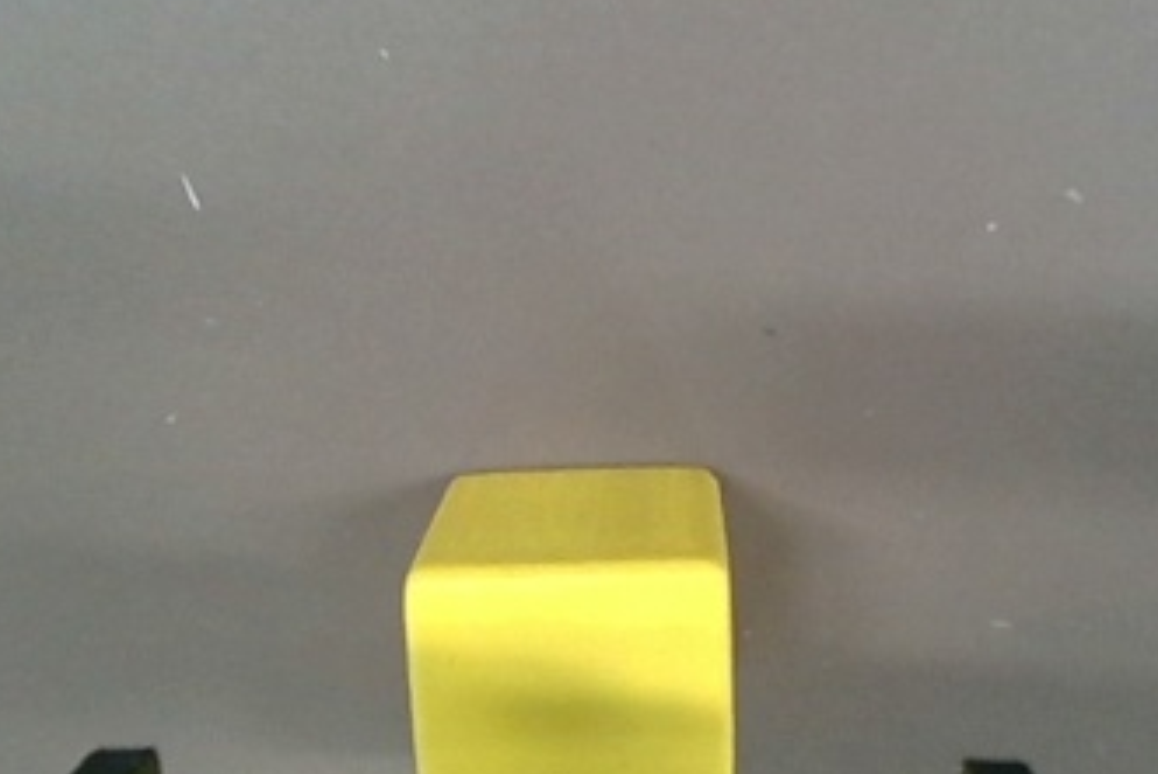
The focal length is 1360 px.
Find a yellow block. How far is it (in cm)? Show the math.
Pixel: (565, 590)
Opposite edges: (411, 669), (730, 659)
Apparent size = sqrt((730 - 411)^2 + (669 - 659)^2) = 319 px
Real size: about 4.8 cm
Distance = focal length * real size / apparent size = 1360 * 4.8 / 319 = 20.5 cm
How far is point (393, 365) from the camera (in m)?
0.248
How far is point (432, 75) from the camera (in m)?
0.237
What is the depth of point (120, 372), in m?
0.249
